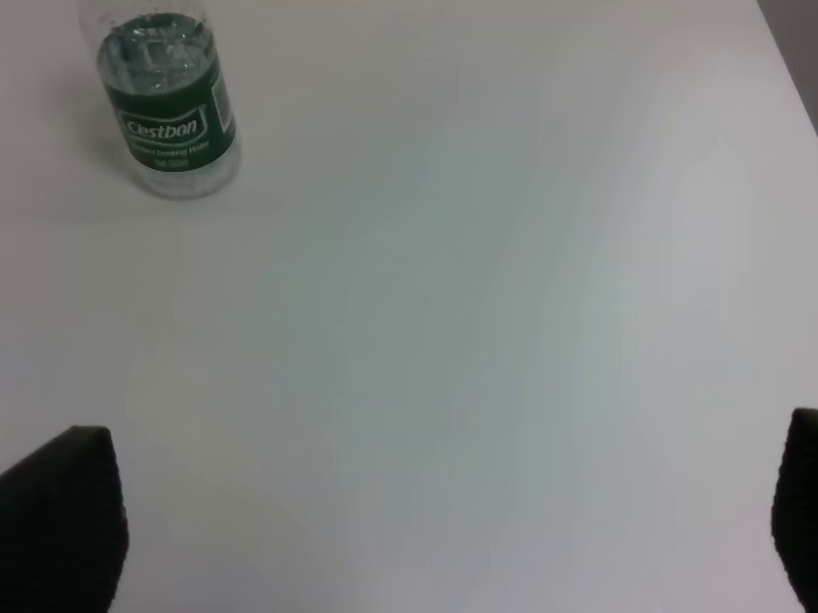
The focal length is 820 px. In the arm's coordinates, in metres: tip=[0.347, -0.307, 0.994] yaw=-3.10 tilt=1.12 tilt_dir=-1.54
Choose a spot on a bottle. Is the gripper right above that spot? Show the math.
Bottle: pixel (164, 98)
Going straight down, the gripper lands: below the picture
Gap right in the picture ~ -0.115 m
Gap up in the picture ~ 0.263 m
Picture right, in the arm's axes = (cos(yaw), sin(yaw)) = (cos(-3.10), sin(-3.10)) = (-0.999, -0.042)
Picture up, in the arm's axes = (-sin(yaw), cos(yaw)) = (0.042, -0.999)
Move = gap right * picture right + gap up * picture up = -0.115 * (-0.999, -0.042) + 0.263 * (0.042, -0.999) = (0.126, -0.258) m
New position = tip + move = (0.347, -0.307) + (0.126, -0.258) = (0.473, -0.565) m
Length of the move = sqrt(0.126**2 + (-0.258)**2) = 0.287 m
Lined up (within 0.02 m)? 0.287 >= 0.02, so no
